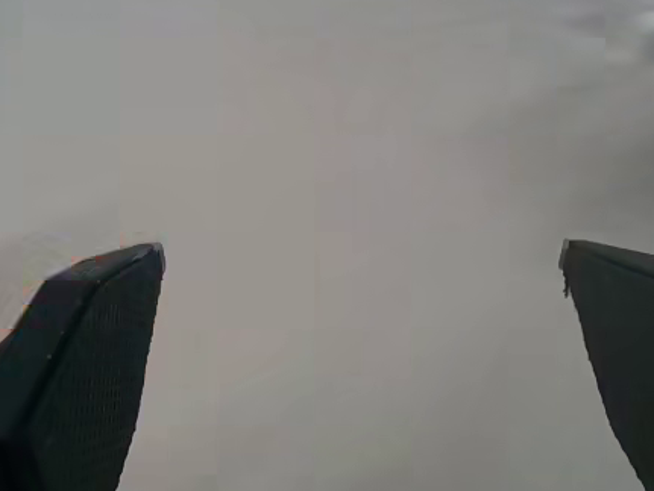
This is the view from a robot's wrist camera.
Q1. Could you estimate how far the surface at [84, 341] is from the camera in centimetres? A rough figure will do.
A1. 7

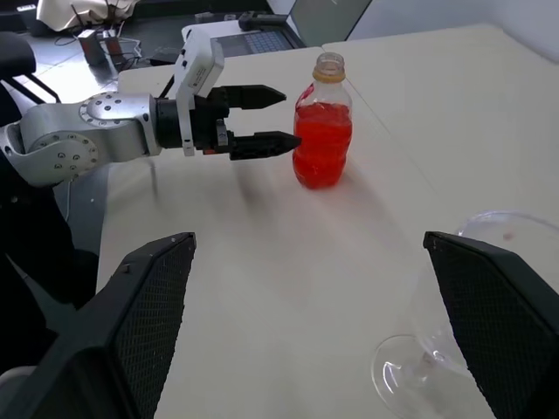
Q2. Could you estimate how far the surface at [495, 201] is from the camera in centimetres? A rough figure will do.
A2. 41

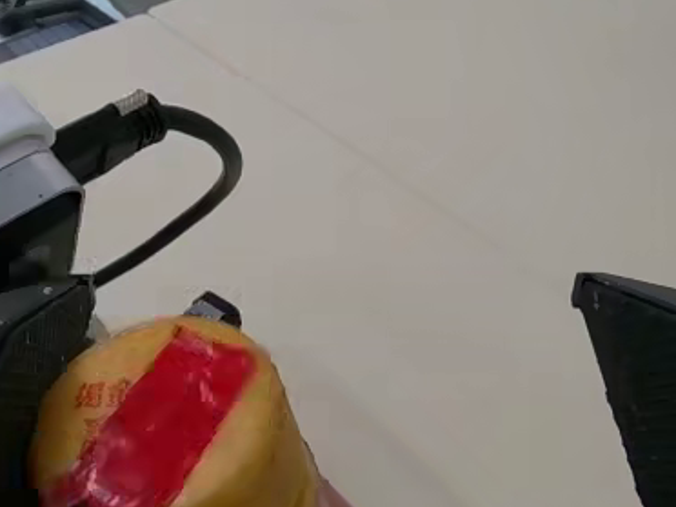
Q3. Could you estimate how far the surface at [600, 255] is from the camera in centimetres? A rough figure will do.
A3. 38

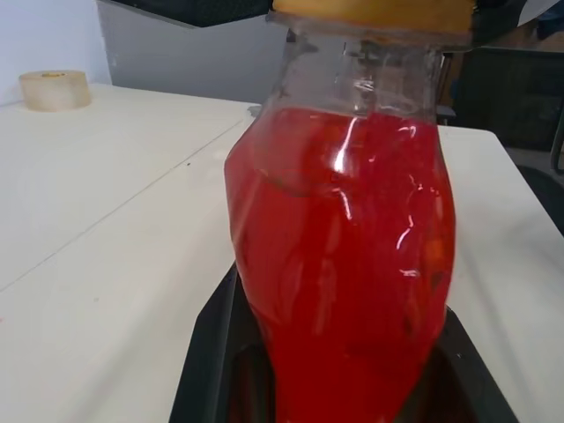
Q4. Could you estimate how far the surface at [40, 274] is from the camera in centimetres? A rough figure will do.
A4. 25

